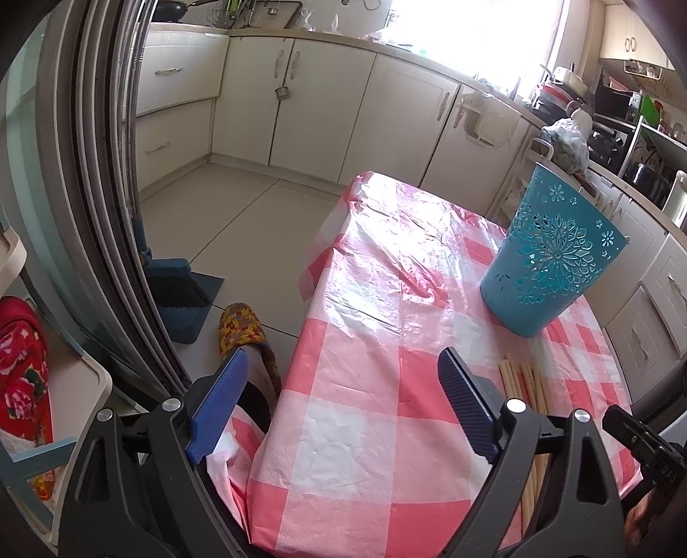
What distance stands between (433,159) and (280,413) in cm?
118.7

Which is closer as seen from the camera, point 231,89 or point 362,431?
point 362,431

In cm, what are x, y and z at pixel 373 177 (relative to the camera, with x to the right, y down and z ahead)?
(5.4, -17.0, 41.9)

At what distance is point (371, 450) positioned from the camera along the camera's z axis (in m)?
0.12

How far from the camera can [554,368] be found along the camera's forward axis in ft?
0.69

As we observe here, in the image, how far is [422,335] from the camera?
7.94 inches

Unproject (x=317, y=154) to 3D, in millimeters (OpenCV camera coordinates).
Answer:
(-115, -589, 1158)

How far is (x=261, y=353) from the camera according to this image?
0.51m

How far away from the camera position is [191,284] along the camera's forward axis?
17.72 inches

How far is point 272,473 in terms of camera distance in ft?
0.33

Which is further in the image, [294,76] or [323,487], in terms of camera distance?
[294,76]

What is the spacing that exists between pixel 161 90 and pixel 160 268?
2.601 ft

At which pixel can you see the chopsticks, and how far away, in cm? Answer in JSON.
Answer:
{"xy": [529, 388], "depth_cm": 18.2}

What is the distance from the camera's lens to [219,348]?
533 mm

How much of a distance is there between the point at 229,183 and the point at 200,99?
1.521 feet

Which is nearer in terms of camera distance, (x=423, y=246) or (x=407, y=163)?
(x=423, y=246)

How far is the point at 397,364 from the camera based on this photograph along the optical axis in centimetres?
17.5

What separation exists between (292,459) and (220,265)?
77.3 centimetres
